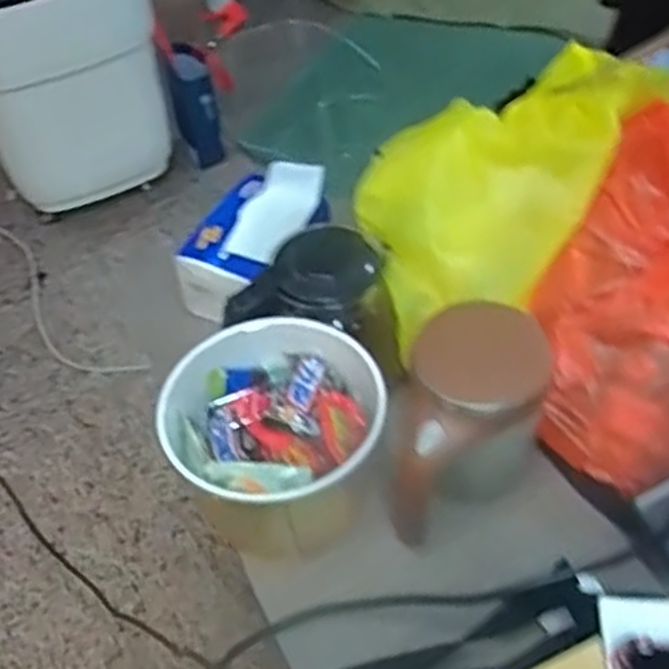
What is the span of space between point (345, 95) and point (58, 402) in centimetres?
95.3

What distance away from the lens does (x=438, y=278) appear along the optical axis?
63.2 cm

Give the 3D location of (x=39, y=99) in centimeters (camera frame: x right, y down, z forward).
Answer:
(-50.0, -39.8, 141.8)

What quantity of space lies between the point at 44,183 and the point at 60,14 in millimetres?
320

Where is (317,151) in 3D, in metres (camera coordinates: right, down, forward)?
(-0.039, -0.406, 1.866)

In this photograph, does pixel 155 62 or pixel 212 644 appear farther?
pixel 155 62

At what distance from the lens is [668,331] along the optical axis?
0.591 metres

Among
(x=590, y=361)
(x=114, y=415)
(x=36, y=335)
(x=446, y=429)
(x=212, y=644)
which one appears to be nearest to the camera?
(x=446, y=429)

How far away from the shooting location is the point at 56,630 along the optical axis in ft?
3.696

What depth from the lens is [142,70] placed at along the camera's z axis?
1452 mm

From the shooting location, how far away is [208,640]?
111.6 centimetres

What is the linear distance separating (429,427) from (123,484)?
2.798 ft

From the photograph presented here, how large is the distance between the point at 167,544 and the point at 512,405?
0.811 meters

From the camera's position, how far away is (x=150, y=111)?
1.515 m

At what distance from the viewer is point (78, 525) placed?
1.227m

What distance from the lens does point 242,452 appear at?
21.81 inches

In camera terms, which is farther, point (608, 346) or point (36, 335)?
point (36, 335)

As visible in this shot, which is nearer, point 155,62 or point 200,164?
point 155,62

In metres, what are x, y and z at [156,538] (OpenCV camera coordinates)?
(-0.260, 0.299, 1.212)

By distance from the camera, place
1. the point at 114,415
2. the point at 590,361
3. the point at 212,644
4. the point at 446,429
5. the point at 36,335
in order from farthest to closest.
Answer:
1. the point at 36,335
2. the point at 114,415
3. the point at 212,644
4. the point at 590,361
5. the point at 446,429

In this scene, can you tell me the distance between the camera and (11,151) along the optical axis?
4.774 feet

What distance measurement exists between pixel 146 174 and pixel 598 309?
1192 millimetres

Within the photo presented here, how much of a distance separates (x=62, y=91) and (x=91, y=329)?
40.7 cm
